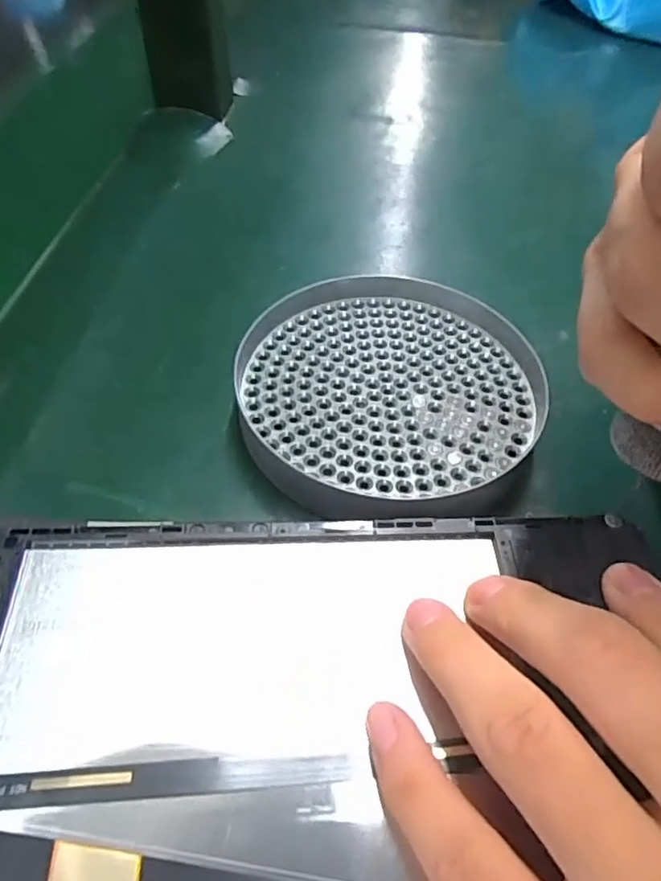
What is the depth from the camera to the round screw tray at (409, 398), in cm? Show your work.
Opposite edges: (235, 396), (548, 396)
Actual size parallel to the image plane ≈ 12.0 cm
Size in pixels = 548 - 235 = 313 px
Focal length ≈ 600 px
Depth = focal length * actual size / size in pixels = 600 * 12.0 / 313 = 23.0 cm
